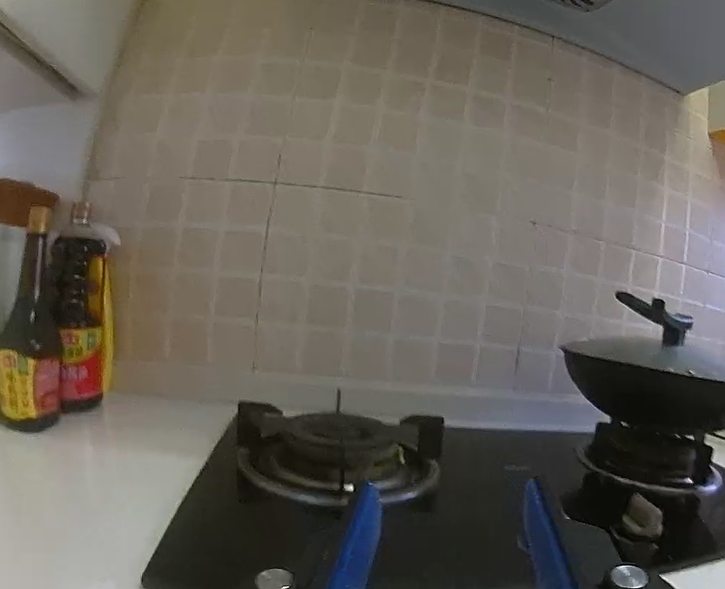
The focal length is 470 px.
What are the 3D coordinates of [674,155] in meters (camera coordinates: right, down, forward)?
(0.645, -0.335, 0.807)

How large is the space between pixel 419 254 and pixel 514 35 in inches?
19.05

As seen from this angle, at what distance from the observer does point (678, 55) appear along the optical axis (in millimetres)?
687

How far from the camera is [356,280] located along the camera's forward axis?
0.758 m

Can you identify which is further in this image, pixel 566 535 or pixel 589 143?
pixel 589 143

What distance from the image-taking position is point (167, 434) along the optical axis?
1.777 ft

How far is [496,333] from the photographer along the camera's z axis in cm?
77.8

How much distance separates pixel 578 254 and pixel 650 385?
406 mm

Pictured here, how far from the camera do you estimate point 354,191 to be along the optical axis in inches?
29.75

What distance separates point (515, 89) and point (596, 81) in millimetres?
190

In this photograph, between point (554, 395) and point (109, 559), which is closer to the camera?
point (109, 559)

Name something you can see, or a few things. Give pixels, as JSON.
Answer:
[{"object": "white counter", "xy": [2, 519]}]

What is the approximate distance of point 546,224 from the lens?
78.5cm

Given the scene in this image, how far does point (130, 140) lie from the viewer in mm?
720

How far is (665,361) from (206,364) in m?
0.675

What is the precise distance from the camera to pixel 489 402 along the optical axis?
0.764 meters

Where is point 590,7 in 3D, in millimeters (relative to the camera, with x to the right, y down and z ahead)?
(386, -572, 684)
